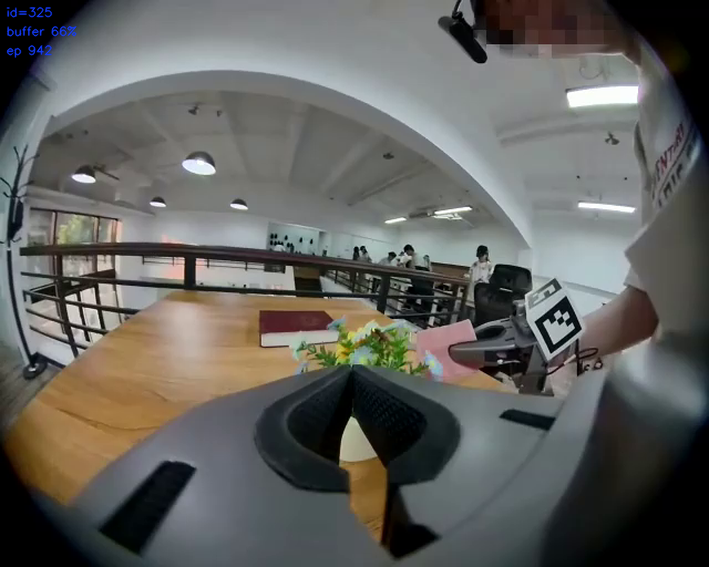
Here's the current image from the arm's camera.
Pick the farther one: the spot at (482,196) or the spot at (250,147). the spot at (250,147)
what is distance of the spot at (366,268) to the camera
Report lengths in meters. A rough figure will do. 1.1 m
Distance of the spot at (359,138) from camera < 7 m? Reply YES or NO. YES
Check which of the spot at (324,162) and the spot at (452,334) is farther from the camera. the spot at (324,162)
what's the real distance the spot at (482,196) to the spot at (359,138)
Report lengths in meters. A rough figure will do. 2.7 m
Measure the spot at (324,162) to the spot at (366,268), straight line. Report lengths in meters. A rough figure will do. 4.4 m
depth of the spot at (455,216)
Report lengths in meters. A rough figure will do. 4.3 m
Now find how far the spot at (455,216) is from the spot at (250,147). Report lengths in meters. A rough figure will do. 5.9 m
